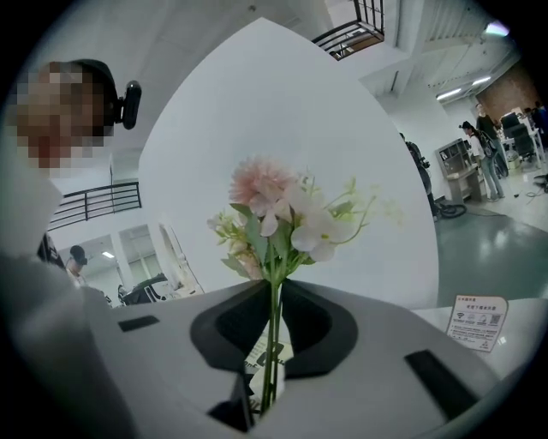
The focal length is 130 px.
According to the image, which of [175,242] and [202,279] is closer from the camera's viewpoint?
[202,279]

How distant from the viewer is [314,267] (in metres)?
0.373

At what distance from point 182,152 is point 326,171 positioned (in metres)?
0.863

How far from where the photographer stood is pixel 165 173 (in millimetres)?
909

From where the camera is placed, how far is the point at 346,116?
0.798 feet

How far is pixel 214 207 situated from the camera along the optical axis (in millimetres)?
570

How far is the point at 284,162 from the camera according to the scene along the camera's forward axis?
0.354 meters

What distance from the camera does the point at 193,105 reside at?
0.547 meters

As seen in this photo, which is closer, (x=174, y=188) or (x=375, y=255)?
(x=375, y=255)

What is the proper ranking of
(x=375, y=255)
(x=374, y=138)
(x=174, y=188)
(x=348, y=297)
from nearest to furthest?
1. (x=348, y=297)
2. (x=374, y=138)
3. (x=375, y=255)
4. (x=174, y=188)

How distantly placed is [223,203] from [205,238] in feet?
0.966

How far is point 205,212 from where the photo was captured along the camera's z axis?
0.621 metres

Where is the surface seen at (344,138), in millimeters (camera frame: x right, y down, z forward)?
(164, -184, 261)

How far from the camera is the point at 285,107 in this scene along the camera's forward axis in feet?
1.021

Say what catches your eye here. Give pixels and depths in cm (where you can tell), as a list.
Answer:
- printed card (477, 321)
- flowers (287, 219): 9.8 cm

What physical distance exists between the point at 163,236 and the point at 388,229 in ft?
5.981

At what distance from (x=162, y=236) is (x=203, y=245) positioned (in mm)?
1015

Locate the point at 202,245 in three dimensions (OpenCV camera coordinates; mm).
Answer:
(-459, 190, 725)
